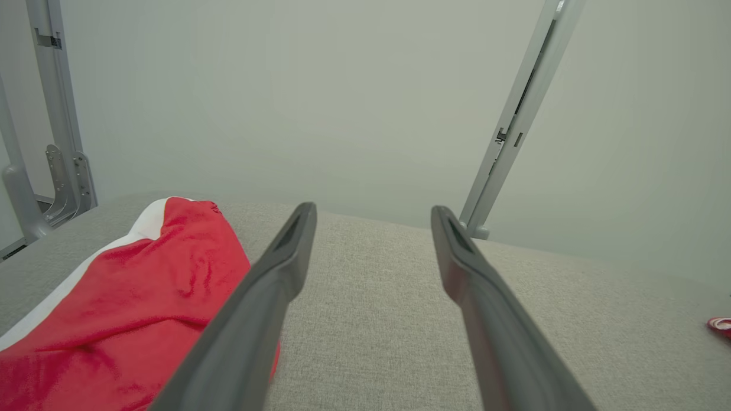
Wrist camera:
<question>Straight-line distance, the spot at pixel column 92, row 133 to the spot at pixel column 88, row 341? Report lengths in inches. Answer in a sentence.</question>
<answer>The segment joining the spot at pixel column 92, row 133 and the spot at pixel column 88, row 341 has a length of 28.1 inches.</answer>
<question>which of the spot at pixel column 162, row 82 and the spot at pixel column 329, row 241 does the camera see from farther away
Answer in a sentence.</question>
<answer>Looking at the spot at pixel column 162, row 82 and the spot at pixel column 329, row 241, the one further back is the spot at pixel column 162, row 82.</answer>
<question>Which has the lower depth value, the spot at pixel column 562, row 277 or the spot at pixel column 92, row 133? Answer in a sentence.</question>
<answer>Measured from the camera, the closer of the spot at pixel column 562, row 277 and the spot at pixel column 92, row 133 is the spot at pixel column 562, row 277.</answer>
<question>Compute the norm of the vector from the spot at pixel column 162, row 82 to the spot at pixel column 562, row 277. Report lengths in inches. Answer in a sentence.</question>
<answer>A string stretched from the spot at pixel column 162, row 82 to the spot at pixel column 562, row 277 would measure 32.1 inches.</answer>
<question>Tell me: the spot at pixel column 88, row 341 or the spot at pixel column 436, row 84, which is nearer the camera? Answer in a sentence.</question>
<answer>Depth-wise, of the spot at pixel column 88, row 341 and the spot at pixel column 436, row 84, the nearer is the spot at pixel column 88, row 341.</answer>
<question>distance camera the spot at pixel column 127, row 12
Report lengths in inches. Answer in a sentence.</question>
<answer>The distance between the lens and the spot at pixel column 127, row 12 is 20.8 inches.</answer>
